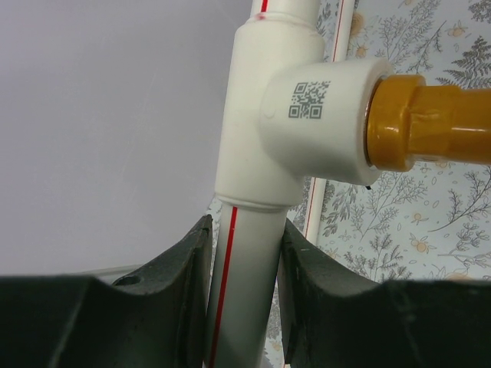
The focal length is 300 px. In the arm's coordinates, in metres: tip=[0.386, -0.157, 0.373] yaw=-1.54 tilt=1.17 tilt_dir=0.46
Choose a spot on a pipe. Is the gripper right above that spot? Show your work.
Pipe: at (239, 264)
Where the gripper would land: (434, 223)
Error right in the picture ≈ 0.024 m, after correcting for the viewing angle (in raw pixels, the point is left of the landing spot)
Error up in the picture ≈ -0.015 m
Picture right, in the arm's axes = (cos(yaw), sin(yaw)) = (cos(-1.54), sin(-1.54)) = (0.031, -1.000)
Picture up, in the arm's axes = (-sin(yaw), cos(yaw)) = (1.000, 0.031)
Move = error right × picture right + error up × picture up = 0.024 × (0.031, -1.000) + (-0.015) × (1.000, 0.031) = (-0.014, -0.024) m
Goal = tip + move = (0.386, -0.157) + (-0.014, -0.024) = (0.372, -0.181) m
Length of the move = √((-0.014)² + (-0.024)²) = 0.028 m
Lined up (within 0.02 m)? 0.028 ≥ 0.02, so no
